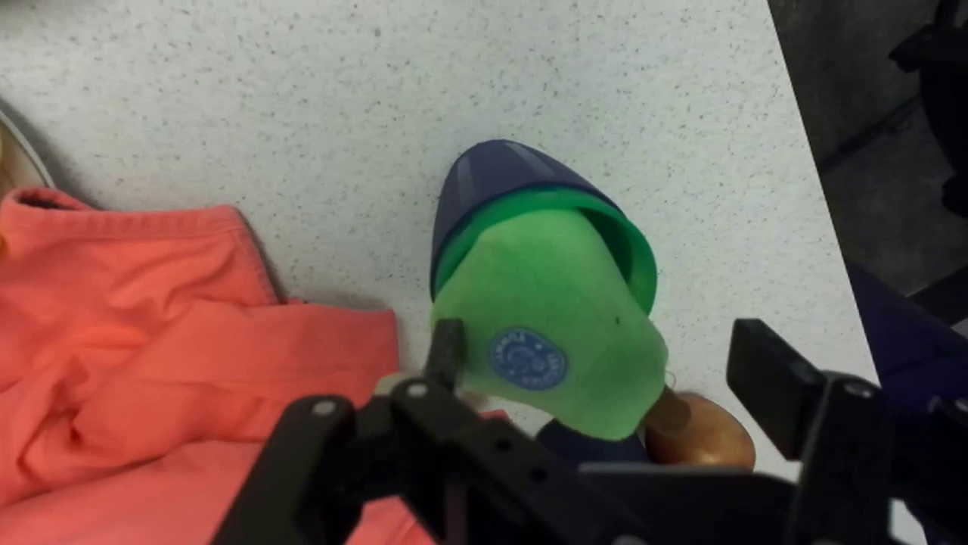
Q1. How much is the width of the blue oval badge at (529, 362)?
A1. 2.4 centimetres

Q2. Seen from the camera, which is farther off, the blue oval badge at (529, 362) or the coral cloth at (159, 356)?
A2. the coral cloth

